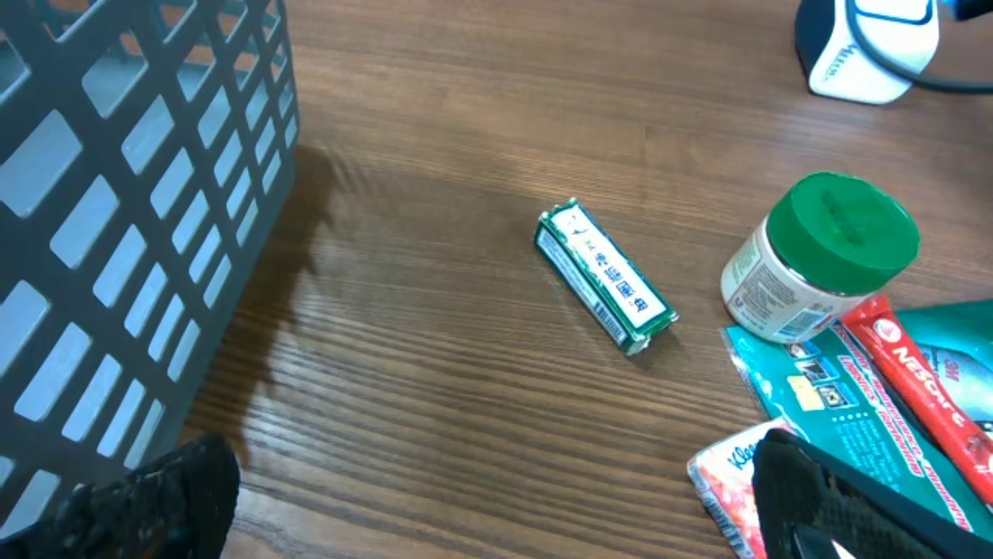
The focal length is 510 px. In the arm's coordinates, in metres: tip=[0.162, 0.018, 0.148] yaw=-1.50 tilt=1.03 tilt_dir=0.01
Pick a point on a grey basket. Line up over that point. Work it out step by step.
Grey basket: at (112, 177)
Where the gripper would land: (460, 545)
Error right in the picture ≈ -0.112 m
Error up in the picture ≈ 0.082 m
Picture right, in the arm's axes = (cos(yaw), sin(yaw)) = (cos(-1.50), sin(-1.50)) = (0.071, -0.997)
Picture up, in the arm's axes = (-sin(yaw), cos(yaw)) = (0.997, 0.071)
Move = error right × picture right + error up × picture up = -0.112 × (0.071, -0.997) + 0.082 × (0.997, 0.071) = (0.074, 0.117) m
Goal = tip + move = (0.162, 0.018) + (0.074, 0.117) = (0.236, 0.135) m
Distance to move = √(0.074² + 0.117²) = 0.138 m
Already lined up (within 0.02 m)? 0.138 ≥ 0.02, so no
